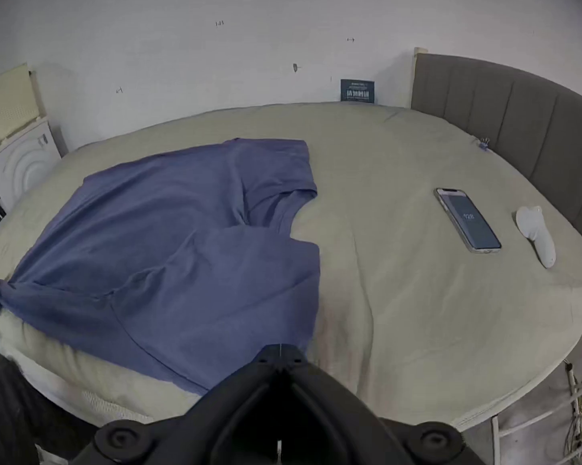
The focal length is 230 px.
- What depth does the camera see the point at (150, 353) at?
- The point at (150, 353) sits about 16.3cm away.
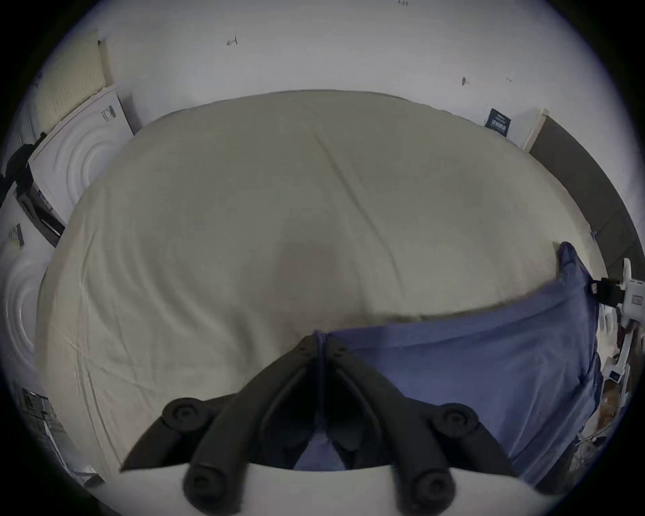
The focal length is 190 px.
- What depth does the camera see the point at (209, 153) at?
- The point at (209, 153) sits about 25.9cm away.
